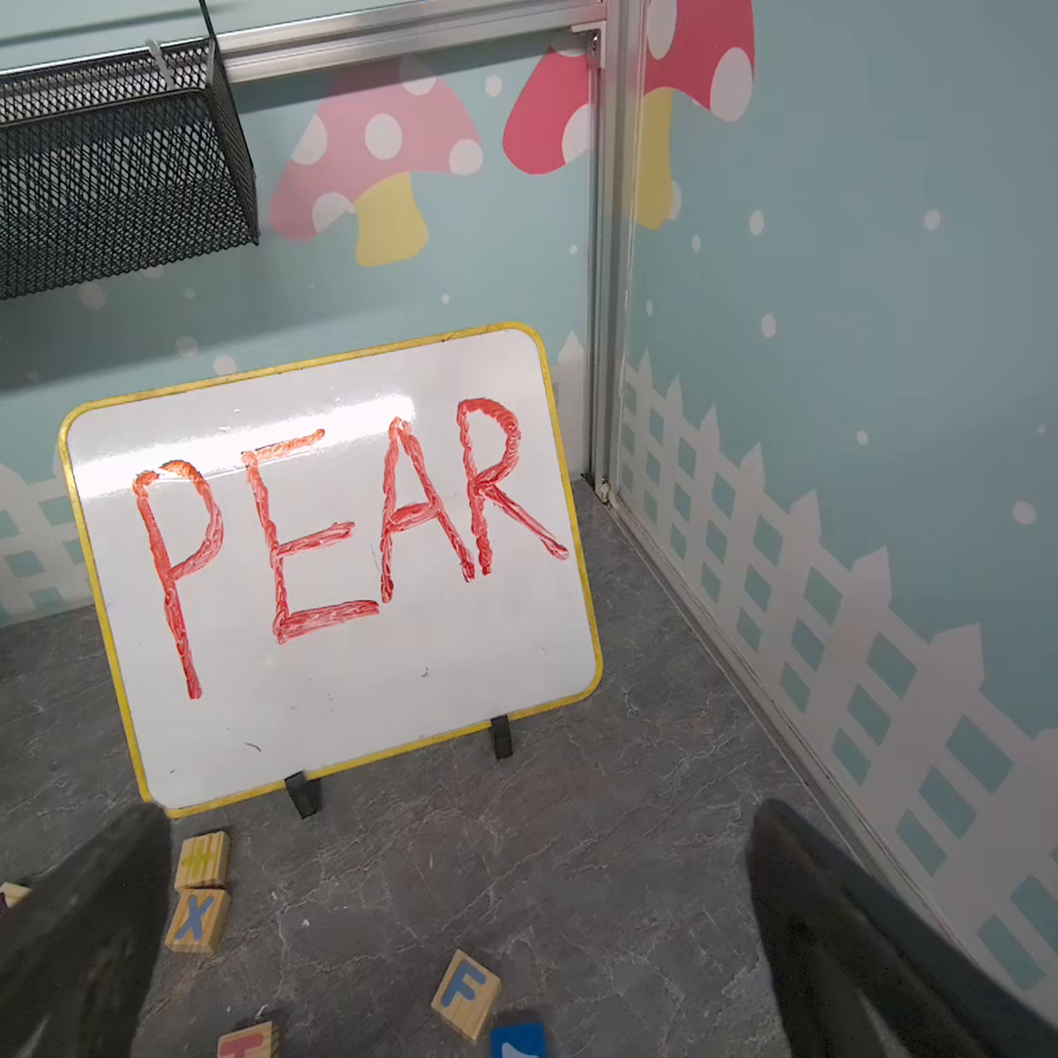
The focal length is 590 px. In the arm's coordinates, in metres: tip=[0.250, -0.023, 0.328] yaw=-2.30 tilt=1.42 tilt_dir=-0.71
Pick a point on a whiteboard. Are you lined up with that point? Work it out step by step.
Whiteboard: pixel (317, 674)
Where the gripper would land, going straight down: below the picture
Error right in the picture ~ -0.136 m
Error up in the picture ~ 0.248 m
Picture right, in the arm's axes = (cos(yaw), sin(yaw)) = (cos(-2.30), sin(-2.30)) = (-0.666, -0.746)
Picture up, in the arm's axes = (-sin(yaw), cos(yaw)) = (0.746, -0.666)
Move = error right * picture right + error up * picture up = -0.136 * (-0.666, -0.746) + 0.248 * (0.746, -0.666) = (0.276, -0.064) m
New position = tip + move = (0.250, -0.023) + (0.276, -0.064) = (0.526, -0.087) m
Length of the move = sqrt(0.276**2 + (-0.064)**2) = 0.283 m
Lined up (within 0.02 m)? 0.283 >= 0.02, so no
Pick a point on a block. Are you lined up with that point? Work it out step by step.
Block: pixel (194, 931)
Where the gripper would land, going straight down: below the picture
Error right in the picture ~ -0.210 m
Error up in the picture ~ 0.118 m
Picture right, in the arm's axes = (cos(yaw), sin(yaw)) = (cos(-2.30), sin(-2.30)) = (-0.666, -0.746)
Picture up, in the arm's axes = (-sin(yaw), cos(yaw)) = (0.746, -0.666)
Move = error right * picture right + error up * picture up = -0.210 * (-0.666, -0.746) + 0.118 * (0.746, -0.666) = (0.228, 0.078) m
New position = tip + move = (0.250, -0.023) + (0.228, 0.078) = (0.478, 0.055) m
Length of the move = sqrt(0.228**2 + 0.078**2) = 0.241 m
Lined up (within 0.02 m)? 0.241 >= 0.02, so no
